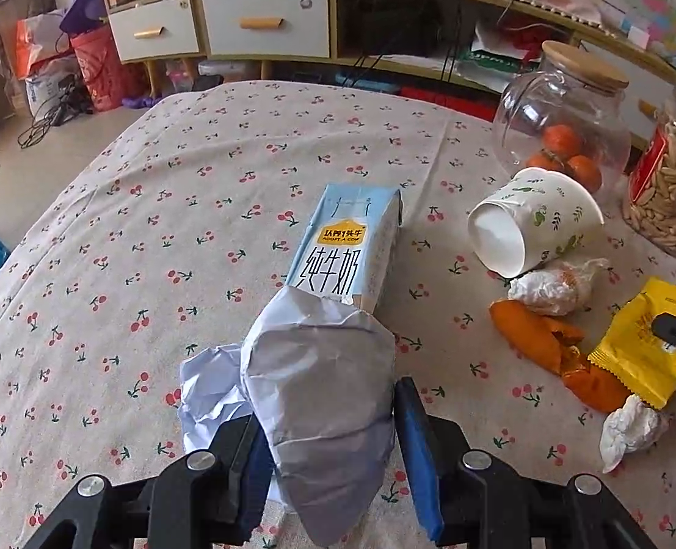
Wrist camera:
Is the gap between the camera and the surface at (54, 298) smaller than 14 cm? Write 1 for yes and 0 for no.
0
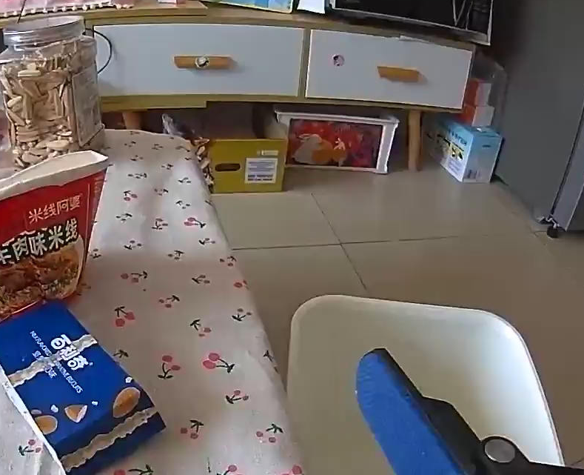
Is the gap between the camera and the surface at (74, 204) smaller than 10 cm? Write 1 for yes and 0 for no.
0
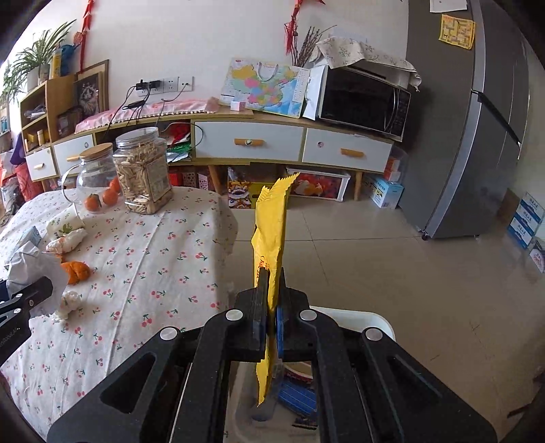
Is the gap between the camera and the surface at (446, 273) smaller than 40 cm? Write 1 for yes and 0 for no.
0
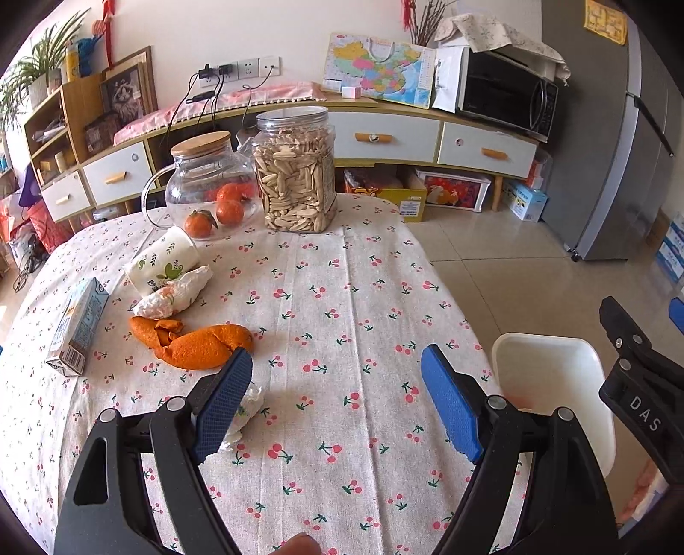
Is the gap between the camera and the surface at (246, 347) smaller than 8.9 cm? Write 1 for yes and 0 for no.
0
